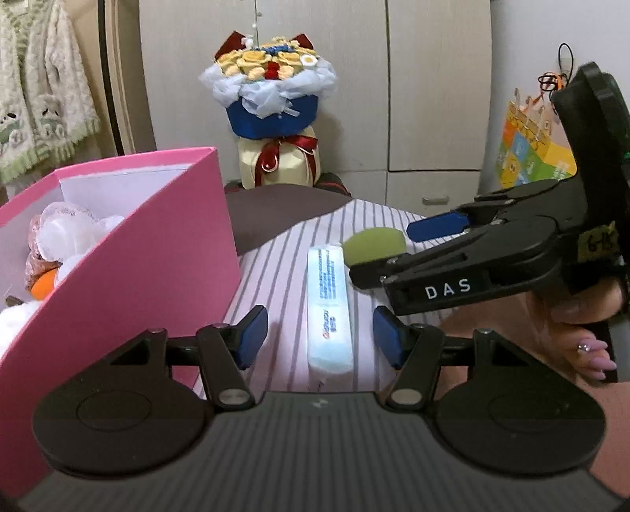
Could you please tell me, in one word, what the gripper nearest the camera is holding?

Nothing

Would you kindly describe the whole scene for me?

A black gripper reaches over a table with a striped cloth, where a slim pale-blue and white package and a rounded green item can be seen. A pink box with assorted things inside is on the left, and a hand on the right holds another black gripper-like device. Behind them are pale cabinets, a bouquet-like arrangement, a knitted garment and a colourful bag.

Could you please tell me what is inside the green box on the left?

The box is pink, with white and orange items inside.

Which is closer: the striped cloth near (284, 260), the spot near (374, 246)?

spot near (374, 246)

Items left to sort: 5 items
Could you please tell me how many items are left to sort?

There are 5 items left to sort.

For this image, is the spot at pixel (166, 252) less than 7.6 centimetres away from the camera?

no

